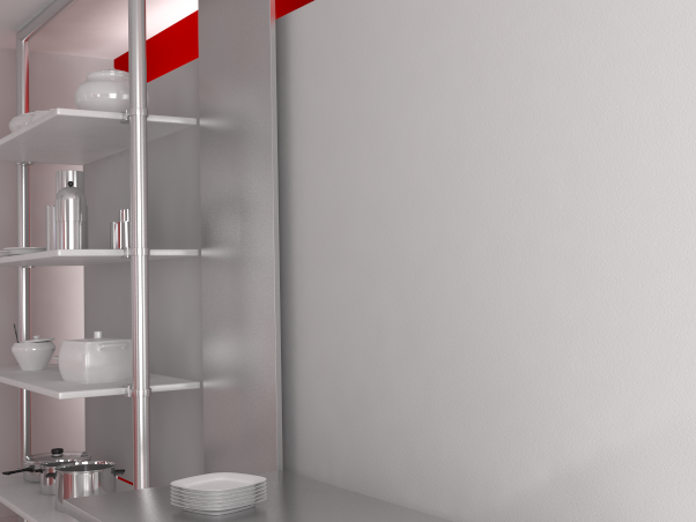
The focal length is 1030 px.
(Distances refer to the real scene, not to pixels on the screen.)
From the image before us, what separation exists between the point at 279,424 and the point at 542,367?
1.25 metres

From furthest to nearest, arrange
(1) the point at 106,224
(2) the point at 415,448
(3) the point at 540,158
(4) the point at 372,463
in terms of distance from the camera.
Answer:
(1) the point at 106,224, (4) the point at 372,463, (2) the point at 415,448, (3) the point at 540,158

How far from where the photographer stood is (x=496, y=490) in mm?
2519

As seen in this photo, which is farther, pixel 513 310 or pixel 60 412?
pixel 60 412

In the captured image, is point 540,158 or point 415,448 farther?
point 415,448

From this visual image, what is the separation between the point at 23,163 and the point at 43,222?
65 cm

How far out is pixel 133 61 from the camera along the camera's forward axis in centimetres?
375

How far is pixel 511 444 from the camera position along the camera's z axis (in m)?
2.47

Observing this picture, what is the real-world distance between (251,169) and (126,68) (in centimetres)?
248

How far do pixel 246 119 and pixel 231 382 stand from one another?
0.93m

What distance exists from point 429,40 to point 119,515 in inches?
59.8

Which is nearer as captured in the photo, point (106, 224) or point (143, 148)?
point (143, 148)

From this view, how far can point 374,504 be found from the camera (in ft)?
9.25

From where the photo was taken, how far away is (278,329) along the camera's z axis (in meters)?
3.38

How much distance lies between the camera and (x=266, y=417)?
3.43 metres

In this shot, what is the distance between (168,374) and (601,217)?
2.60 metres

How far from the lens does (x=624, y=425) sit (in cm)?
215

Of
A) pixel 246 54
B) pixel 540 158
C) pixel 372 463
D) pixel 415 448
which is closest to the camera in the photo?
pixel 540 158

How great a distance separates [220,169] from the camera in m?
3.75

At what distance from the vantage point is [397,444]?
9.50 feet

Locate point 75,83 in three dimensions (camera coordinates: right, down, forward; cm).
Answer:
(-152, -99, 579)

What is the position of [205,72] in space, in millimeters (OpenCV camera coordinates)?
(-535, -710, 3862)

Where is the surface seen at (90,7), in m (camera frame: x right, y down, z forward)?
(-1.20, -1.18, 4.80)
